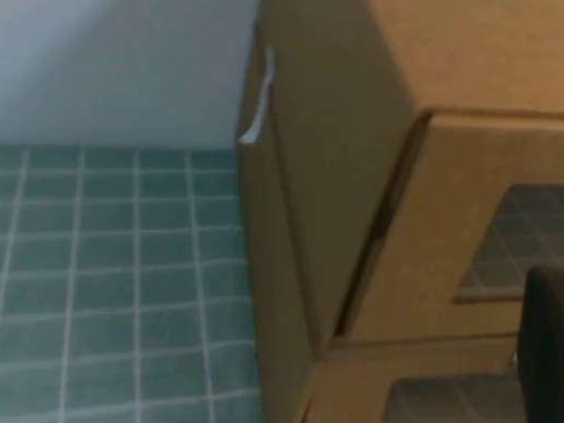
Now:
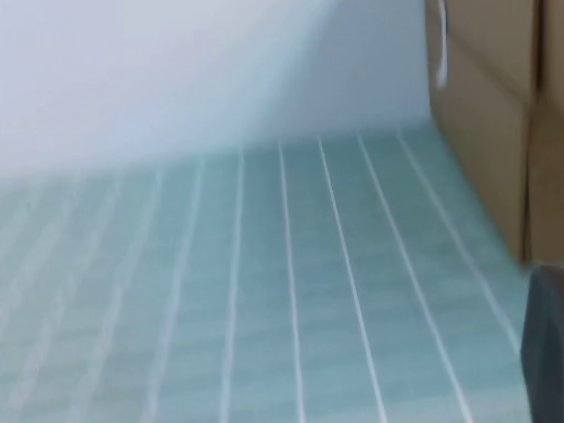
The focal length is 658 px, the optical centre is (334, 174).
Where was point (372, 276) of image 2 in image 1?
out of view
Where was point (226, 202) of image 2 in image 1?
out of view
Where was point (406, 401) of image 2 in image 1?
out of view
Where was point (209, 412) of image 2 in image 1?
out of view
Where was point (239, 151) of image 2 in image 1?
out of view
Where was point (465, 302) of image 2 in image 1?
out of view
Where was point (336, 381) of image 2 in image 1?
out of view
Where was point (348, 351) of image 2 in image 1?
out of view
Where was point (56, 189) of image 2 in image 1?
out of view
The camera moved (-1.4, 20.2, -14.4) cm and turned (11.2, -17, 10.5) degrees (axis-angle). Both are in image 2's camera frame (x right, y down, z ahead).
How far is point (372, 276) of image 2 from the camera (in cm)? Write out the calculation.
Match in image 1: out of view, so can't triangulate
Estimated depth: about 48.8 cm
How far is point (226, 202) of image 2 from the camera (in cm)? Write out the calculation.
Match in image 1: out of view, so can't triangulate
Estimated depth: about 62.9 cm
